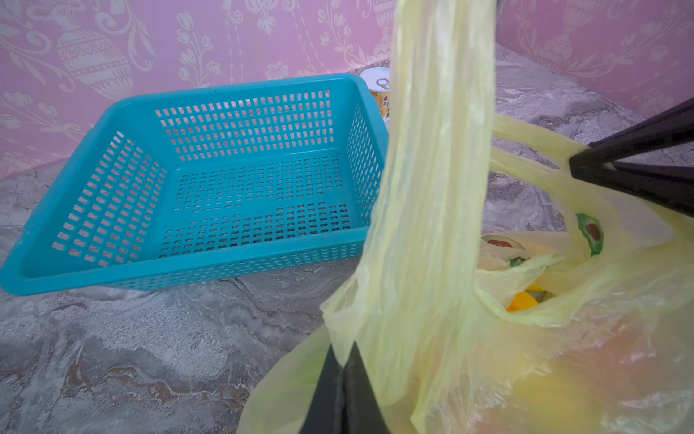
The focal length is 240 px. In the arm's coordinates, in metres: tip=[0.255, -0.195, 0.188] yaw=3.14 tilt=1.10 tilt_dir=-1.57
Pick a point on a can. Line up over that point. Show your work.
Can: at (377, 76)
Spot straight below the gripper: (344, 385)
Offset right in the image ≈ 0.065 m
Offset up in the image ≈ 0.428 m
Image right, in the arm's axes = (cos(yaw), sin(yaw)) = (cos(3.14), sin(3.14)) = (-1.000, 0.002)
Image up, in the arm's axes = (-sin(yaw), cos(yaw)) = (-0.002, -1.000)
Move = offset right × image right + offset up × image up = 0.065 × (-1.000, 0.002) + 0.428 × (-0.002, -1.000) = (-0.066, -0.428) m
Goal = tip + move = (0.255, -0.195) + (-0.066, -0.428) = (0.189, -0.623) m
Length of the move = √((-0.066)² + (-0.428)²) = 0.433 m
Lined up already (within 0.02 m)? 0.433 ≥ 0.02, so no
